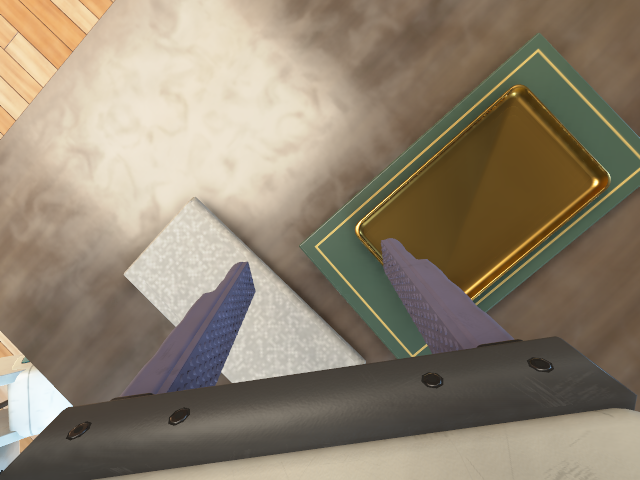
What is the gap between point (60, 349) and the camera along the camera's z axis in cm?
29.0

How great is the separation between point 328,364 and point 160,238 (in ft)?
0.622

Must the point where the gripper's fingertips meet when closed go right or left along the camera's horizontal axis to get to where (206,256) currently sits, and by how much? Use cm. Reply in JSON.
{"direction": "left", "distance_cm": 10.0}

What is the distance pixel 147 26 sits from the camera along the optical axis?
0.914 feet

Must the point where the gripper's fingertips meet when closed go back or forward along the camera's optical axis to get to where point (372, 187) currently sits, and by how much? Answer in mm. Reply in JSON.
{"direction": "forward", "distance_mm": 49}

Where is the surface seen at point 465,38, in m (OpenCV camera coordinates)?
(0.127, -0.176, 0.257)

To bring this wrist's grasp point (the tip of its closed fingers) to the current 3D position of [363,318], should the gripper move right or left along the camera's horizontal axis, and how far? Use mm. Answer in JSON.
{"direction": "right", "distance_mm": 40}

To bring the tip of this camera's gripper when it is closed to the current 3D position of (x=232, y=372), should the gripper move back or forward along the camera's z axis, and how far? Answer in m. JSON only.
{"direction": "forward", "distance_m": 0.059}

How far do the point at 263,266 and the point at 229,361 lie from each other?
0.092 metres

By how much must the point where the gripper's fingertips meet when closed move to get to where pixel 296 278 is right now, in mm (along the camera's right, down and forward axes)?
(-20, 17, 64)

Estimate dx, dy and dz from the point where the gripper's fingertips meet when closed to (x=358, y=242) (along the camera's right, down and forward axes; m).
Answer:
(0.036, -0.016, 0.050)

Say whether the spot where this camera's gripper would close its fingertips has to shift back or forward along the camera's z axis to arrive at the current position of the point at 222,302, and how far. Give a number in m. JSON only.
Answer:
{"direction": "back", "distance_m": 0.059}

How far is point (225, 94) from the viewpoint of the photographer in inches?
10.78

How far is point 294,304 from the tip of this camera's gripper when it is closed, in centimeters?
6.9

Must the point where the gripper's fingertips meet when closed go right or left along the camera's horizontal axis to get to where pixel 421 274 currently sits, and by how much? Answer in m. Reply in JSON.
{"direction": "right", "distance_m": 0.050}

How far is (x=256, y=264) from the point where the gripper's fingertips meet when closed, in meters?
0.078

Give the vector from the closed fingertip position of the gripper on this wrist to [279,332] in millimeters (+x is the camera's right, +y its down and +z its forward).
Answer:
(-34, 64, 55)

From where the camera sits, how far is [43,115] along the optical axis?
0.945ft

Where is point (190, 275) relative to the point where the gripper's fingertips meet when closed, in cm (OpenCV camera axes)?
(-11.6, 1.4, 6.0)

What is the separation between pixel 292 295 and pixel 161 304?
0.399ft
